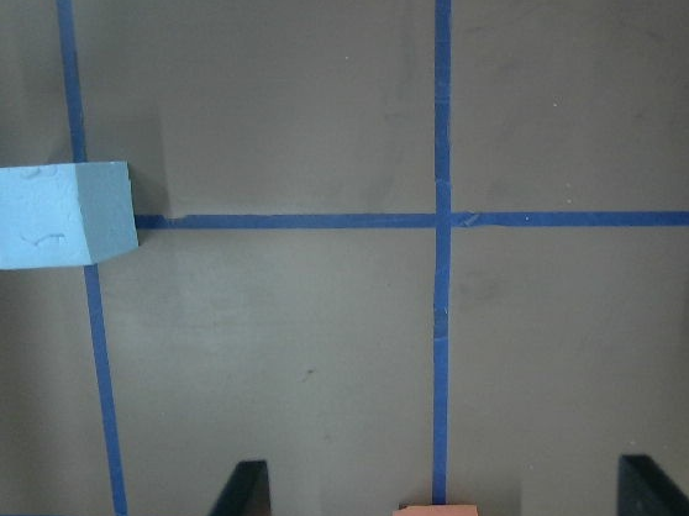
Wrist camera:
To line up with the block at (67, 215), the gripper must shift left.
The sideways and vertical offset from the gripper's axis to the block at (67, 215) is 20.6 cm left and 7.1 cm up.
